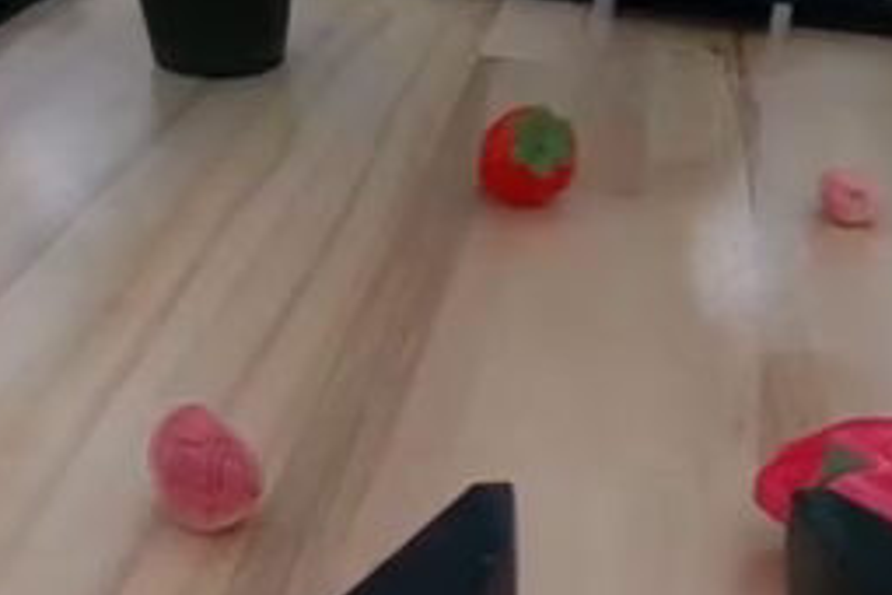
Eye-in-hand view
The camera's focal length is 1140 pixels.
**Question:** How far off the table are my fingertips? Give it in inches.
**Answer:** 5.1 inches

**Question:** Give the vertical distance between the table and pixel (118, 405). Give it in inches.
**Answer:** 0.0 inches

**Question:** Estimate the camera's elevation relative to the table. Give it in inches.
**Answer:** 8.1 inches

